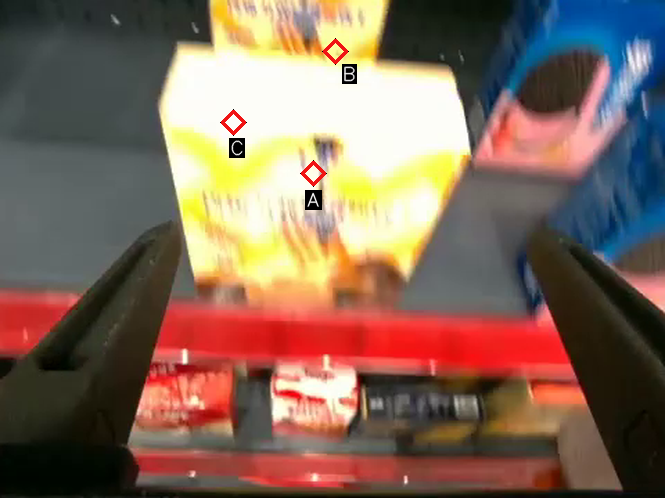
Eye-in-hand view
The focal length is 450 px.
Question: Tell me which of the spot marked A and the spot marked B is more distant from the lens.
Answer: The spot marked B

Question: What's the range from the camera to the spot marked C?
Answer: 152 millimeters

